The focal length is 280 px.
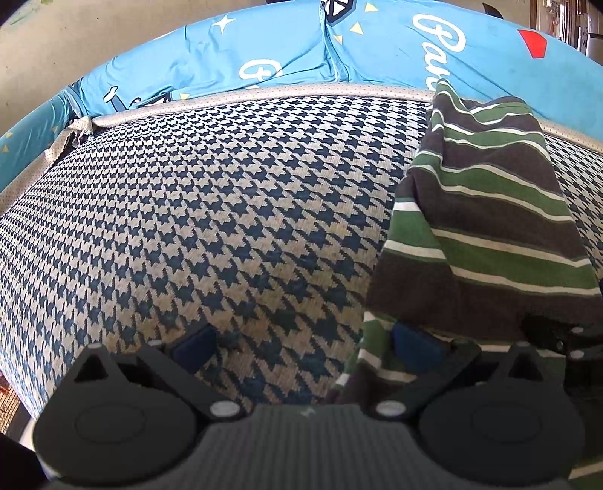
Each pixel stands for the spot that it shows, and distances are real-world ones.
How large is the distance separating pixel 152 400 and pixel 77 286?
0.717 ft

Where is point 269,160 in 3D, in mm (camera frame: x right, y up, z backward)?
(-38, 99, -267)

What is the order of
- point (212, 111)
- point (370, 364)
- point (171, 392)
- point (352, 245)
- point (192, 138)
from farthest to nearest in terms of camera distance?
point (212, 111) → point (192, 138) → point (352, 245) → point (370, 364) → point (171, 392)

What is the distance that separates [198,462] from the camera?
4.2cm

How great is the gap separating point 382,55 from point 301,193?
29.7 centimetres

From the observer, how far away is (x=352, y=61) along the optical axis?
0.348 m

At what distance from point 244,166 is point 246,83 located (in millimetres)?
253

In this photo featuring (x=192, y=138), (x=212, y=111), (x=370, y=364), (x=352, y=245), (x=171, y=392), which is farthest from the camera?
(x=212, y=111)

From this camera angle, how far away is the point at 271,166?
26.1 centimetres

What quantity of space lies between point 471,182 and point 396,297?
0.377 ft

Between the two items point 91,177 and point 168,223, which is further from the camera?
point 91,177

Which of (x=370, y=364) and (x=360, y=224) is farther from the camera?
(x=360, y=224)

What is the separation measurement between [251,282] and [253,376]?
0.206ft

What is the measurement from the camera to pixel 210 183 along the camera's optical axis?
26.1 centimetres

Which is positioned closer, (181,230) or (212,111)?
(181,230)

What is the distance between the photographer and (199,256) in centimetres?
19.9

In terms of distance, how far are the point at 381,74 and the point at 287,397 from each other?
43.2 centimetres

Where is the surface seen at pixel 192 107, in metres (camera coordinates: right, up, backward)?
(-0.209, 0.275, -0.424)

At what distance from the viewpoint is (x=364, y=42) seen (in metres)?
0.327

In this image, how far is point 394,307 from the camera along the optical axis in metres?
0.145

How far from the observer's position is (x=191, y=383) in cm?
6.9

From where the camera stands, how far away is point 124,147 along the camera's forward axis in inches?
14.48

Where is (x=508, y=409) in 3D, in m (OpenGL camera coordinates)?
(0.050, -0.037, -0.049)
